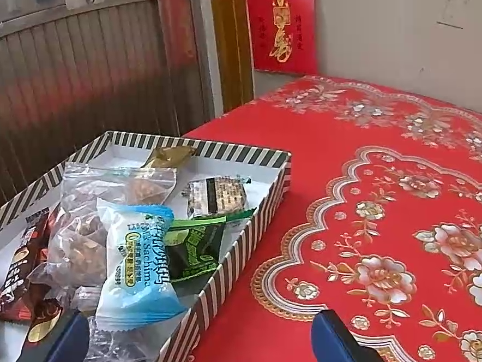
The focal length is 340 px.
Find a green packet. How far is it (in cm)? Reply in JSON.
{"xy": [192, 243], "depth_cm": 22.8}
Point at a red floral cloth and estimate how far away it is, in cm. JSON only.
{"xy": [468, 248], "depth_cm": 21.8}
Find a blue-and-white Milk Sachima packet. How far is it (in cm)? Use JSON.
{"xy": [138, 295], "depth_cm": 16.0}
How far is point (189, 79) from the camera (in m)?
0.702
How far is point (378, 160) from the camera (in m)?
0.339
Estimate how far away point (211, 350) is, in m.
0.191
